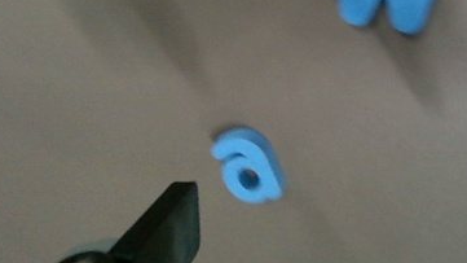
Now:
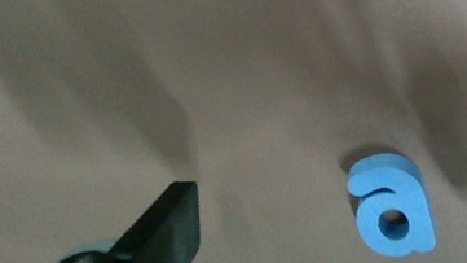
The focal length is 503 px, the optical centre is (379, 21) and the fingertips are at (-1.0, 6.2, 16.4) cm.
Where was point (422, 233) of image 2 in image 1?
[270, 185]
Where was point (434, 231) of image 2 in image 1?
[278, 183]
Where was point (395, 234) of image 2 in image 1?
[253, 186]
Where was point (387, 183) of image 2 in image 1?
[239, 149]
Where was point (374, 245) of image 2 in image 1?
[238, 194]
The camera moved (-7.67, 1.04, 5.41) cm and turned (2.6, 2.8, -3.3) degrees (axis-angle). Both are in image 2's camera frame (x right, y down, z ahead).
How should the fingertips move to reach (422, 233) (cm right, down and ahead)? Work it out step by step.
In image 1: (270, 185)
Lens distortion: small
Without the rotation = (270, 185) rotated by (-2.6, -2.8, 3.3) degrees = (232, 205)
Shift in x = 232 - 422 = -190 px
Pixels from centre = 232 - 379 = -147 px
Depth = (focal length * move right - pixels from centre * move ahead) / shift = (503 * (-7.67) - (-147) * 5.41) / (-190) = (-3858.01 - (-795.27)) / (-190) = -3062.74 / (-190) = 16.1 cm
Right of the camera = (x - centre x) * depth / focal length = (422 - 379) * 16.1 / 503 = 1.4 cm
Down from the camera = (y - centre y) * depth / focal length = (233 - 21) * 16.1 / 503 = 6.8 cm
From the fingertips = (right, down, depth) - fingertips = (1.4, 6.8, 16.1) - (-1.0, 6.2, 16.4) = (2.4, 0.6, -0.3) cm
Is that point where the fingertips would close? maybe
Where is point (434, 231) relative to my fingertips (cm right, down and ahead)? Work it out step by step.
In image 1: (278, 183)
Lens distortion: small
Without the rotation = (278, 183) rotated by (-2.6, -2.8, 3.3) degrees = (240, 204)
Shift in x = 240 - 434 = -194 px
Pixels from centre = 240 - 379 = -139 px
Depth = (focal length * move right - pixels from centre * move ahead) / shift = (503 * (-7.67) - (-139) * 5.41) / (-194) = (-3858.01 - (-751.99)) / (-194) = -3106.02 / (-194) = 16.0 cm
Right of the camera = (x - centre x) * depth / focal length = (434 - 379) * 16.0 / 503 = 1.7 cm
Down from the camera = (y - centre y) * depth / focal length = (231 - 21) * 16.0 / 503 = 6.7 cm
From the fingertips = (right, down, depth) - fingertips = (1.7, 6.7, 16.0) - (-1.0, 6.2, 16.4) = (2.7, 0.5, -0.4) cm
Is that point where the fingertips would close? maybe
